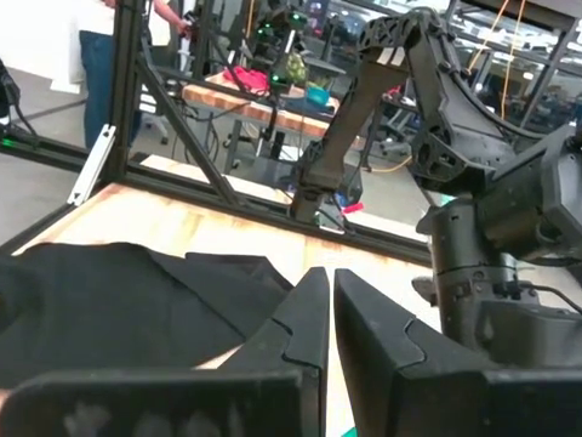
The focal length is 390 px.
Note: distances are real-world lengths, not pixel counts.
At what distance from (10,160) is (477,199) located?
9.597ft

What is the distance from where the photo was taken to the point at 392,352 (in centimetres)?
6.4

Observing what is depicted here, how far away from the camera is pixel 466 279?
0.868ft

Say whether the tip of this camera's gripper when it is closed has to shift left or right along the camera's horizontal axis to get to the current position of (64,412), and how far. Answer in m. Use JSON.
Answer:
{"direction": "left", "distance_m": 0.034}

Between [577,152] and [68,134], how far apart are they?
338.9 centimetres

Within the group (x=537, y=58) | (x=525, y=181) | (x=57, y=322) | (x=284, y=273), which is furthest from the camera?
(x=537, y=58)

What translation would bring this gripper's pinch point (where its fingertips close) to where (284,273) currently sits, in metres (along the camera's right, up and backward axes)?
(-0.023, -0.068, -0.507)

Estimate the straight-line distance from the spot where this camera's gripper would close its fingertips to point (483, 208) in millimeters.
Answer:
200

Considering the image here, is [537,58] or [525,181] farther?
[537,58]

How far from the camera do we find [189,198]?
74.0cm

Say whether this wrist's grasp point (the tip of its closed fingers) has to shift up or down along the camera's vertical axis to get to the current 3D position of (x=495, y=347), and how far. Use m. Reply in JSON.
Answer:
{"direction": "down", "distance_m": 0.060}

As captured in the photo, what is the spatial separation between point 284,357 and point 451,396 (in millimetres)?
25

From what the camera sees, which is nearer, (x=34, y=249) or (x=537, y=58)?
(x=34, y=249)

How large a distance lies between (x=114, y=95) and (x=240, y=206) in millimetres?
284

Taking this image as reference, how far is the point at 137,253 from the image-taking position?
508mm

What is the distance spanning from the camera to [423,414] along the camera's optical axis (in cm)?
5.2

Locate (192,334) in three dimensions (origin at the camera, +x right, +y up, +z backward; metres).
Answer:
(-0.108, -0.128, -0.439)

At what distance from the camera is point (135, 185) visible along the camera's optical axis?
735 millimetres

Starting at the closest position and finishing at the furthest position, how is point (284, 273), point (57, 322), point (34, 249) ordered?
point (57, 322) → point (34, 249) → point (284, 273)

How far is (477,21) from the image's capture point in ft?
13.491

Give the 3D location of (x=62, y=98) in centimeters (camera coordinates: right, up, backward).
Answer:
(-208.0, 108.9, -362.5)

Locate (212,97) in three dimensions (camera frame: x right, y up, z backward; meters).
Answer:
(-0.323, 0.502, -1.648)

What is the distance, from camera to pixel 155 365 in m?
0.394

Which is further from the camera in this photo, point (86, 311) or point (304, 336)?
point (86, 311)

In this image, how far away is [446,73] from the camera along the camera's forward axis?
1.217 feet

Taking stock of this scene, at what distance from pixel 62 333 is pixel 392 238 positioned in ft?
1.960

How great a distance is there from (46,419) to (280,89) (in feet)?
6.410
